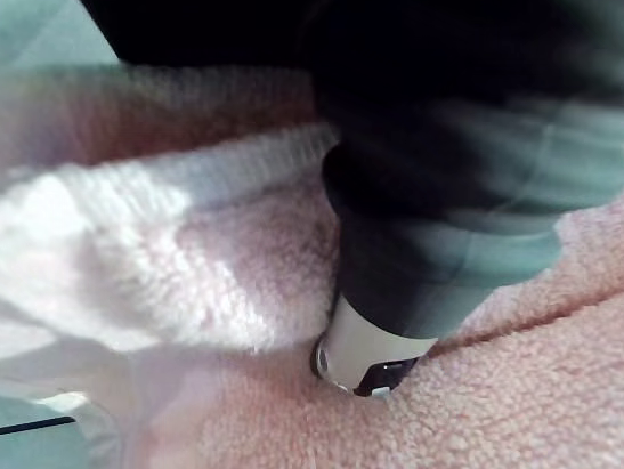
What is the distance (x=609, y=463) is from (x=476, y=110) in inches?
3.23

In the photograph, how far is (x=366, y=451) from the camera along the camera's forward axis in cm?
8.2

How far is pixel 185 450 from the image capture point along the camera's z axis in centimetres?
10.6

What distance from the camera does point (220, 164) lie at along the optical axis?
0.086 metres

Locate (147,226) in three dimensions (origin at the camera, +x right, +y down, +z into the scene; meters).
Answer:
(-0.040, -0.002, 0.088)

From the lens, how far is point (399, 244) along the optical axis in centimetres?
6.0

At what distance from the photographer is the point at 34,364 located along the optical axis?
0.112m

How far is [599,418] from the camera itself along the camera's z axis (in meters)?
0.070

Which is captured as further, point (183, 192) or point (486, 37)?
point (183, 192)

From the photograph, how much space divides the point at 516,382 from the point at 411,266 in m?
0.046

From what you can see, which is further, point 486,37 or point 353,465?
point 353,465

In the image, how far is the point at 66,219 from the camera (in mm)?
85

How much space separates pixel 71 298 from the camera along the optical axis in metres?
0.097

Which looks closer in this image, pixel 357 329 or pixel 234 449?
pixel 357 329

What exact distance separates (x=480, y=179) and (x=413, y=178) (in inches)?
0.40

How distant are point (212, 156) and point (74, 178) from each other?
30 mm

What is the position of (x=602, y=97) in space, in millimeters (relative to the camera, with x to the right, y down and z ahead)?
(36, -17, 40)
